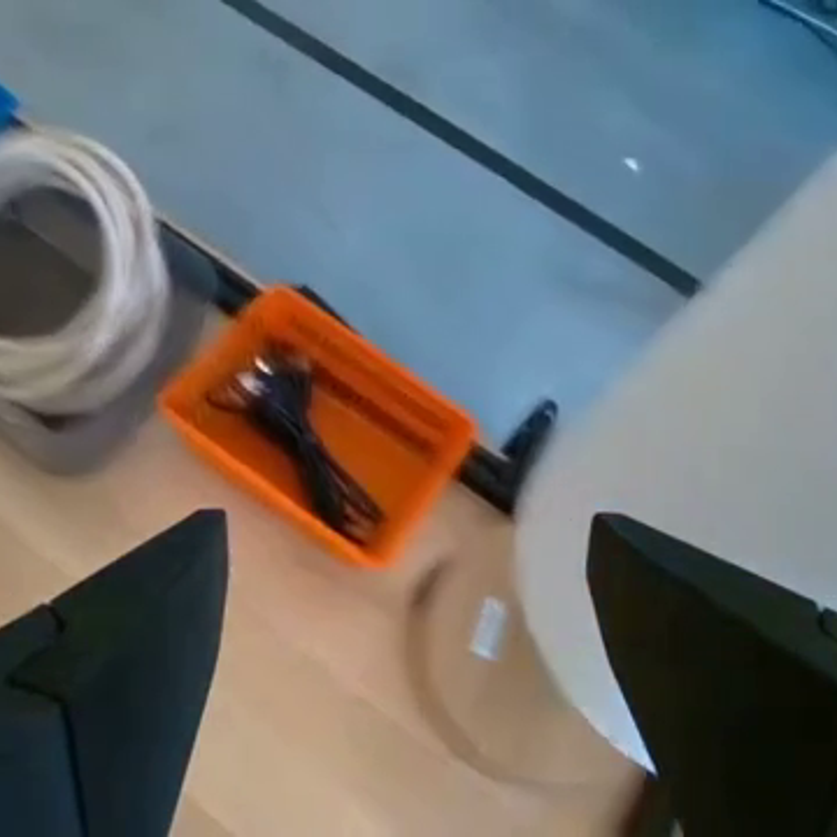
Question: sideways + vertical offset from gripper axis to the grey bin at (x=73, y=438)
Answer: left 16.5 centimeters and down 10.7 centimeters

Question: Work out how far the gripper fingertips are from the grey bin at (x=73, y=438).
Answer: roughly 35.8 centimeters

